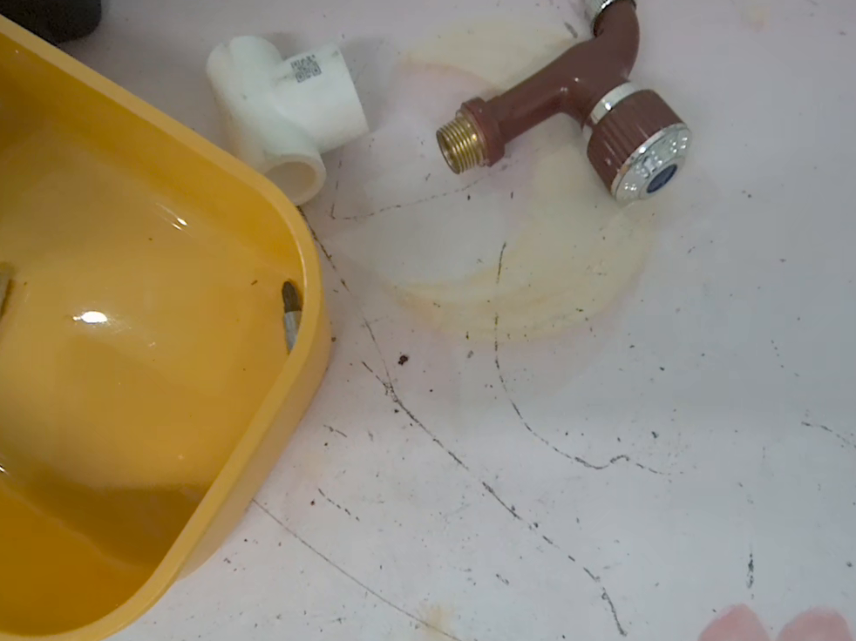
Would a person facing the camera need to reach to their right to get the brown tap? No
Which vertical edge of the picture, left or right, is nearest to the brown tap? Right
